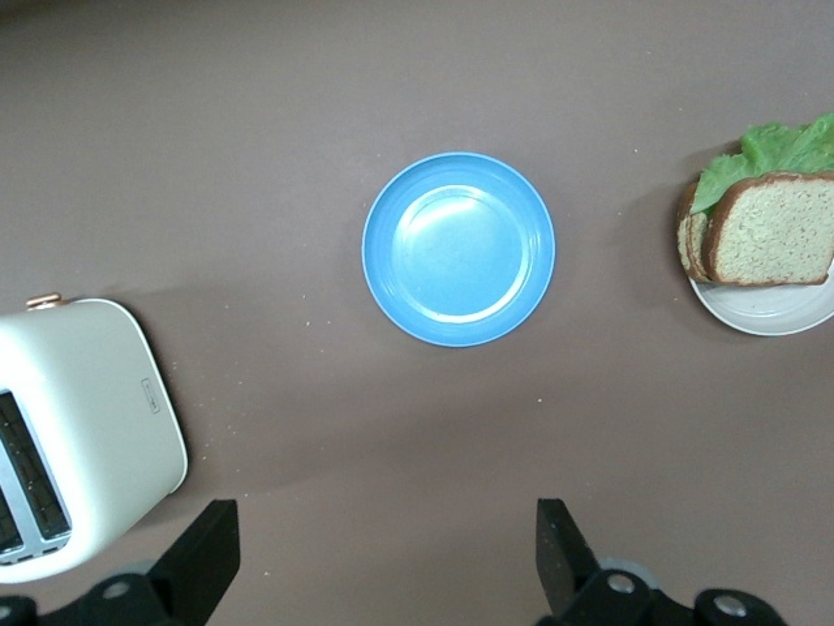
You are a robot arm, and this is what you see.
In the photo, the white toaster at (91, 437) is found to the left of the gripper.
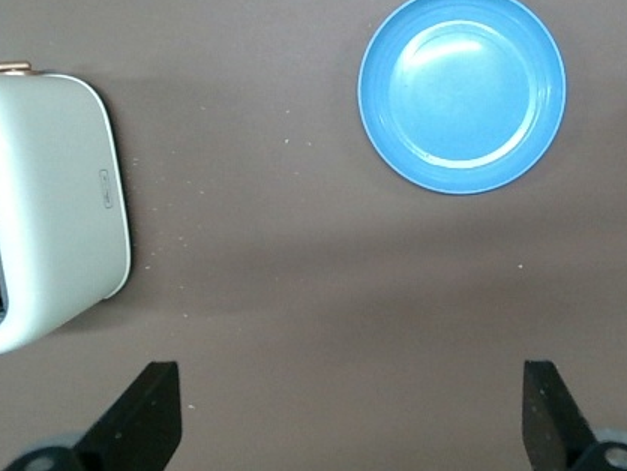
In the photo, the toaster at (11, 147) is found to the left of the gripper.
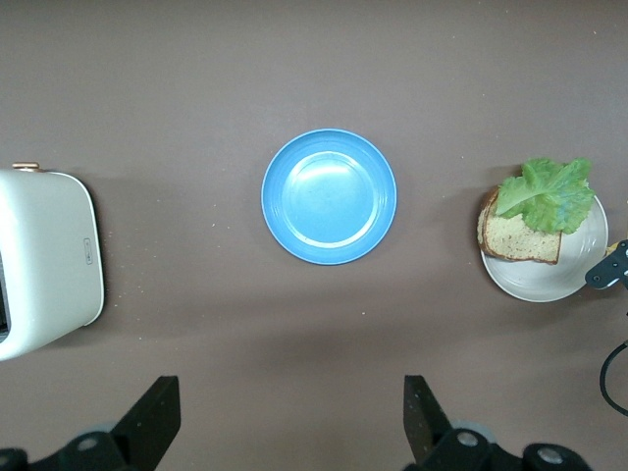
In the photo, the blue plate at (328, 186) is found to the right of the gripper.
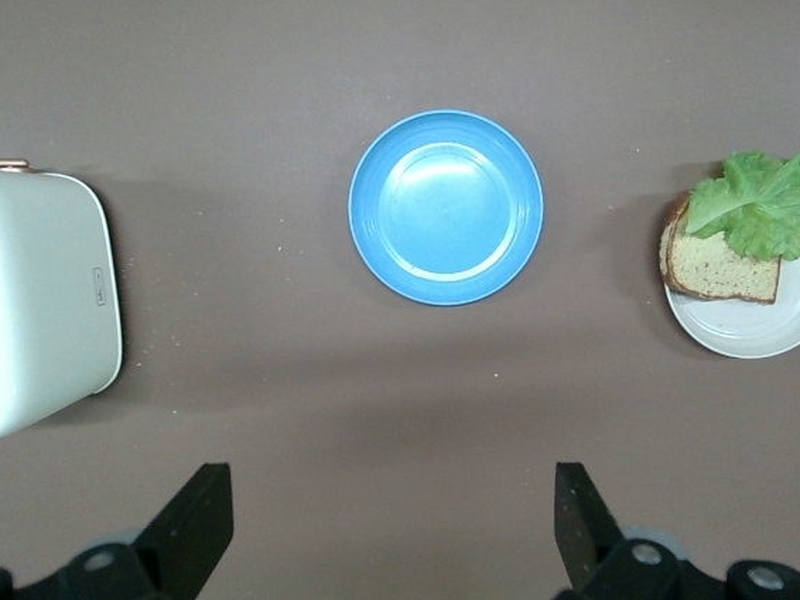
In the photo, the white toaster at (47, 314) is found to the left of the gripper.
